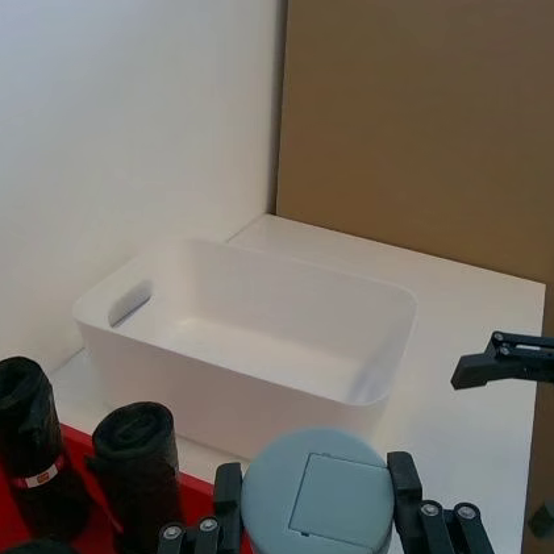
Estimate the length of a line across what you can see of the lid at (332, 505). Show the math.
Actual size ≈ 4.9 cm
Edge pixels: (241, 512), (393, 501)
Size in pixels = √((393 - 241)² + (512 - 501)²) = 152 px
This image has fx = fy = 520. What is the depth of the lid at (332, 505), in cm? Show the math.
Distance = focal length × actual size / size in pixels = 520 × 4.9 / 152 = 16.8 cm
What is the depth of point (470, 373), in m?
0.269
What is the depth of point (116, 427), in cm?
30.0
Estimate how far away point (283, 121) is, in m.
0.890
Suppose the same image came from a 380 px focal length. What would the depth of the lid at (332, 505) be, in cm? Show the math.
Distance = focal length × actual size / size in pixels = 380 × 4.9 / 152 = 12.3 cm
